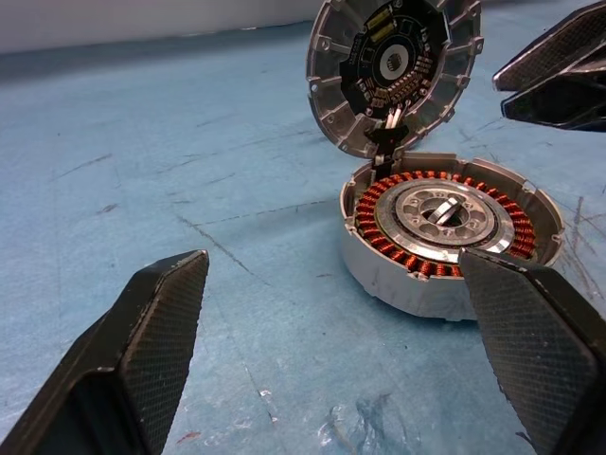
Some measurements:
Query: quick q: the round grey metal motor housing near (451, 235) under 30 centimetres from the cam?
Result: Yes.
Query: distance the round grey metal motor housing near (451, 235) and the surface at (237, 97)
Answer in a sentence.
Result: A straight line from the round grey metal motor housing near (451, 235) to the surface at (237, 97) would be 26.0 centimetres long.
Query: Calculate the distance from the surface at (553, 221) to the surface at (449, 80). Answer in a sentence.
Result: The direct distance between the surface at (553, 221) and the surface at (449, 80) works out to 8.4 centimetres.
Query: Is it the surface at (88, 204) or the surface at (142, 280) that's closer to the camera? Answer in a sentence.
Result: Between the surface at (88, 204) and the surface at (142, 280), the one closer to the camera is the surface at (142, 280).
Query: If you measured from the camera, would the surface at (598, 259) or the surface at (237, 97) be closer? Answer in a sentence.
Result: Of the surface at (598, 259) and the surface at (237, 97), the one in front from the camera's view is the surface at (598, 259).
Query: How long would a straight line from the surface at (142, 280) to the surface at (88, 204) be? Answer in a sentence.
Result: The direct distance between the surface at (142, 280) and the surface at (88, 204) works out to 17.3 centimetres.
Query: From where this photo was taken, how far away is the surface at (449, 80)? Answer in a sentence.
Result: The range from the camera to the surface at (449, 80) is 18.6 centimetres.
